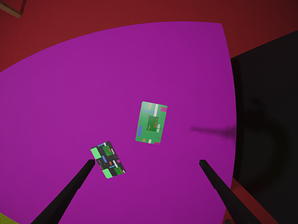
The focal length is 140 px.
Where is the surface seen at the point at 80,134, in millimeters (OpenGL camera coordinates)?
(-160, -52, -295)

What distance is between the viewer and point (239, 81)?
65.1 cm

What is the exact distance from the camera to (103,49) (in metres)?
0.277

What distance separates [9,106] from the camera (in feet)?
0.934

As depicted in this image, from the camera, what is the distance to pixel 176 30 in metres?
0.274

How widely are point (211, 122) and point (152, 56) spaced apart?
19.5cm

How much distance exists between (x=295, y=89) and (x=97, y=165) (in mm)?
660

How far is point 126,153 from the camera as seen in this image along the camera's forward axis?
300 mm

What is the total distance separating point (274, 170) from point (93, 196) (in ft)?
2.302

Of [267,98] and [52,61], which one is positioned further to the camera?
[267,98]

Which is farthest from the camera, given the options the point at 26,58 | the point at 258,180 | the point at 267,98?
the point at 258,180

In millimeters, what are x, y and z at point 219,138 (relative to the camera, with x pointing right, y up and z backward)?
(169, -64, -300)

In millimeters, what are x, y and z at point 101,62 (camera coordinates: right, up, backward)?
(-103, 108, -280)

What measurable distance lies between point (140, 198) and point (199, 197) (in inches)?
6.29

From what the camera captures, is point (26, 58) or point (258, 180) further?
point (258, 180)

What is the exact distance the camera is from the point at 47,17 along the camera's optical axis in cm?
94.4

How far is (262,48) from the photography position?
41.0 cm

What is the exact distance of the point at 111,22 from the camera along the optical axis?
38.45 inches

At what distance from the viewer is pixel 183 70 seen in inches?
11.18

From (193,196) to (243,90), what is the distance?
23.34 inches

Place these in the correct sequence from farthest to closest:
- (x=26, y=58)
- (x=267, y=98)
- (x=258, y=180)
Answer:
(x=258, y=180) > (x=267, y=98) > (x=26, y=58)

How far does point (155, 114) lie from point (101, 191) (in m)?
0.245
